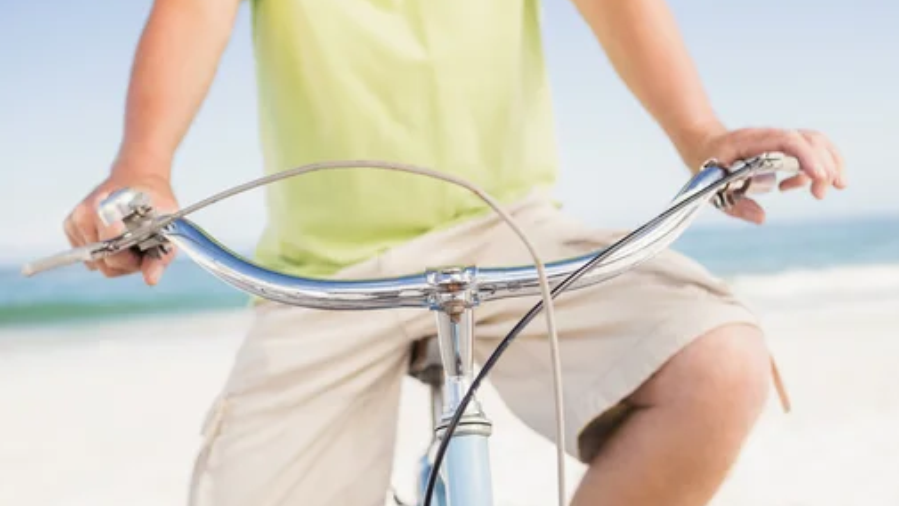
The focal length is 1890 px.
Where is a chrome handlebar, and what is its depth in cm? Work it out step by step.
Pixel: (424, 282)
Endpoints: (24, 271), (798, 170)
Apparent size = √((798 - 24)² + (271 - 170)²) = 781 px
Physical size ≈ 60.0 cm
Depth = focal length × physical size / apparent size = 1890 × 60.0 / 781 = 145.2 cm
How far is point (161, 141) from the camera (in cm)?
186.7
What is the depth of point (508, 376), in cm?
198.4
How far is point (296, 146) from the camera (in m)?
2.11
